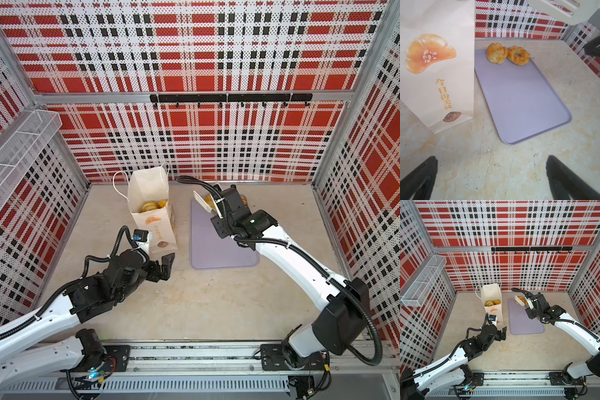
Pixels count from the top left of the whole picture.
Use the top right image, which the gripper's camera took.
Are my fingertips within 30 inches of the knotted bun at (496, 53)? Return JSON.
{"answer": true}

